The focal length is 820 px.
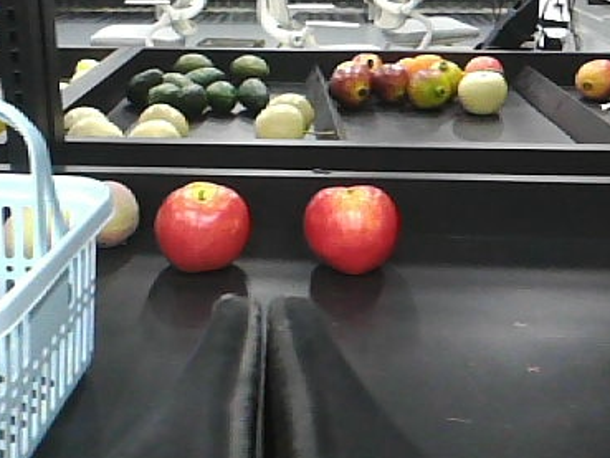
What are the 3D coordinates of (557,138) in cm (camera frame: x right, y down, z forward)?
(41.8, -15.2, 137.7)

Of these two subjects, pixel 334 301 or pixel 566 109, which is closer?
pixel 334 301

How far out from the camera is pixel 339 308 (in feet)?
2.623

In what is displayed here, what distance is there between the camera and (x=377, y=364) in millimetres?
705

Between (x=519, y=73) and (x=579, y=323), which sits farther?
(x=519, y=73)

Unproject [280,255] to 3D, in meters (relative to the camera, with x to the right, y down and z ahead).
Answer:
(-0.028, 0.029, 0.914)

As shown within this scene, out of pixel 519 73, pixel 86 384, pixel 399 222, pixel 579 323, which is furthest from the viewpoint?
pixel 519 73

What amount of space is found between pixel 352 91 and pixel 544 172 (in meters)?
0.520

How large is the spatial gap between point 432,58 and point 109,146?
0.806 metres

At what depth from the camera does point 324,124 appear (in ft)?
4.312

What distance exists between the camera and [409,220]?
0.969m

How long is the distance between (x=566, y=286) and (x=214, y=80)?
3.006 feet

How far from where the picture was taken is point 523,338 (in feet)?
2.475

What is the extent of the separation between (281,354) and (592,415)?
23.57 inches

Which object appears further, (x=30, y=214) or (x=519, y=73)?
(x=519, y=73)

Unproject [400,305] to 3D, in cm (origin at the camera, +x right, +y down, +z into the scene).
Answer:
(9.2, 7.3, 81.0)

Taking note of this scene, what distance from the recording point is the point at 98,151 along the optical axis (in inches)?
41.52

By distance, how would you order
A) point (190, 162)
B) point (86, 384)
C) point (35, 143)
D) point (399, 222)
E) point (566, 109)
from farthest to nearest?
point (566, 109), point (190, 162), point (399, 222), point (86, 384), point (35, 143)

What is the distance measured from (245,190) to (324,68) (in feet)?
2.749

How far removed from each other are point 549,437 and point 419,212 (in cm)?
38.9

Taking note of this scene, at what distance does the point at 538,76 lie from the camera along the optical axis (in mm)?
1611

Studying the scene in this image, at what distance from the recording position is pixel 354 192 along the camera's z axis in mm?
867

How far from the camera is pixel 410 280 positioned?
2.824 ft
